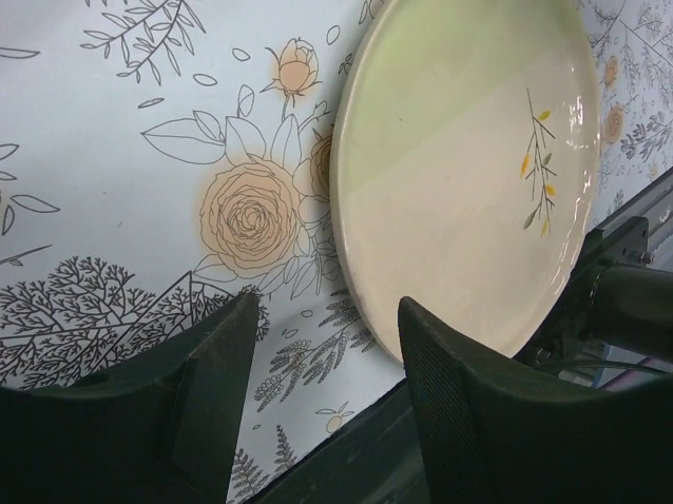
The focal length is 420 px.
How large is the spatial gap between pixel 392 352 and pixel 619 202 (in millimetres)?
274

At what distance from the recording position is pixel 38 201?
0.109 m

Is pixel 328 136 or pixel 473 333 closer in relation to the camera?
pixel 328 136

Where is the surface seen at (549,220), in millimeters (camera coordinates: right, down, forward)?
(130, -19, 254)

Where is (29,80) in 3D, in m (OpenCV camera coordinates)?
(-0.079, -0.044, 0.104)

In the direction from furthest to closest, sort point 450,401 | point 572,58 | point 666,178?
point 666,178, point 572,58, point 450,401

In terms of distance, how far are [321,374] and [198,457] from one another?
0.094 metres

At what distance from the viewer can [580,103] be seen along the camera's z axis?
0.832 feet

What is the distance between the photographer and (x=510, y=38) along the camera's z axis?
0.663ft

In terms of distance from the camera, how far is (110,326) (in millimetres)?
124

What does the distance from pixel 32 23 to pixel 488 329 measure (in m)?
0.231

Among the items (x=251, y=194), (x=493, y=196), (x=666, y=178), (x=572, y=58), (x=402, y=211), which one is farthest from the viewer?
(x=666, y=178)

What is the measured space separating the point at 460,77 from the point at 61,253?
6.70 inches

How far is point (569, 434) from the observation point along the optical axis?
0.048 m

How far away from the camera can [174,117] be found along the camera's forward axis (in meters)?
0.126

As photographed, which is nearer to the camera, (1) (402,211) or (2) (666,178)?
(1) (402,211)

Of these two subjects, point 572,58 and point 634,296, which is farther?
point 634,296

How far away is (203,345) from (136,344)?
0.048m

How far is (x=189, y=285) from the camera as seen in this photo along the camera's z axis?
0.450 ft

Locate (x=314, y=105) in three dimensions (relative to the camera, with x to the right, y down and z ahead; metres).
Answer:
(-0.008, -0.055, 0.155)

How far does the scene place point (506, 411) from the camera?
0.188 ft

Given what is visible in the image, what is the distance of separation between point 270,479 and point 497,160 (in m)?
0.184

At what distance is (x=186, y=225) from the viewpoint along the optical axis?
0.134 metres
